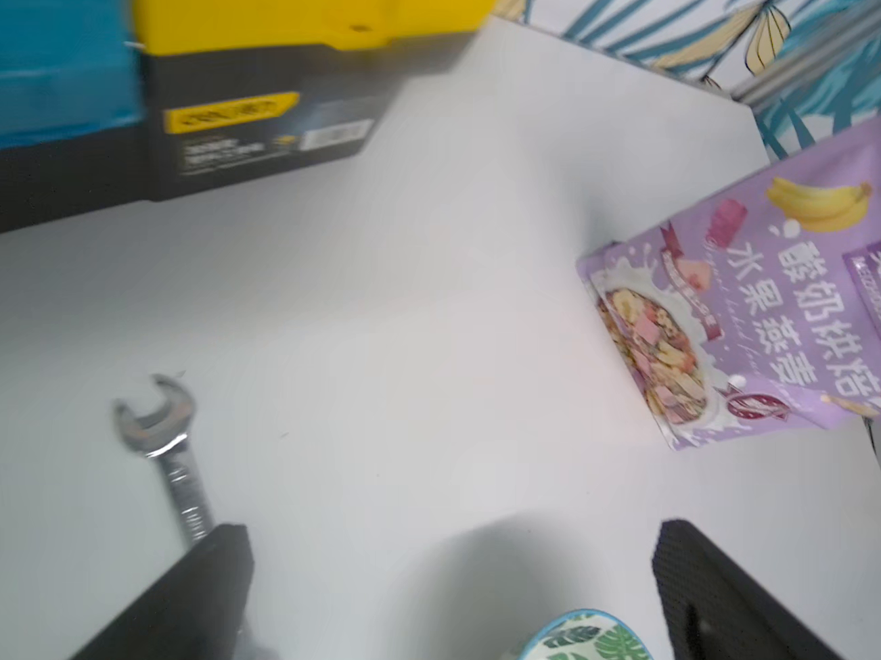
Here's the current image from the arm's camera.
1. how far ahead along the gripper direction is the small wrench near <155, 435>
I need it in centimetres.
approximately 9.3 centimetres
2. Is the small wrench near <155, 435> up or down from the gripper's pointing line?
down
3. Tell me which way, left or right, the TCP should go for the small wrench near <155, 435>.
left
